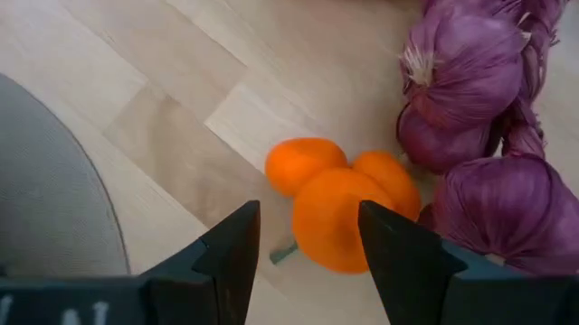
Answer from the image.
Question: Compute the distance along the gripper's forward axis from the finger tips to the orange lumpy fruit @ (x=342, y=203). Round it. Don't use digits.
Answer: One centimetre.

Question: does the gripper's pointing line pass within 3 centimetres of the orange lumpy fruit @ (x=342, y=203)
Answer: Yes.

